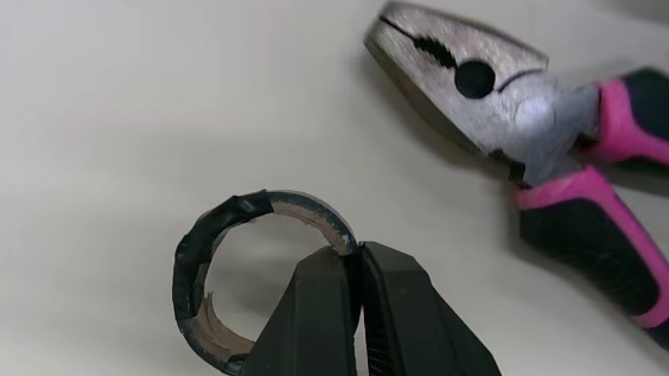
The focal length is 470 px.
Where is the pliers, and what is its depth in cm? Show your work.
Position in the image: (480, 84)
Endpoints: (519, 214), (627, 75)
Span in pixels = √((627 − 519)² + (214 − 75)²) = 176 px
Physical span ≈ 4.0 cm
Depth = focal length × physical span / span in pixels = 470 × 4.0 / 176 = 10.7 cm
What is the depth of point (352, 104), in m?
0.129
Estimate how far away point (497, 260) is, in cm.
12.7
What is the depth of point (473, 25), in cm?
11.1
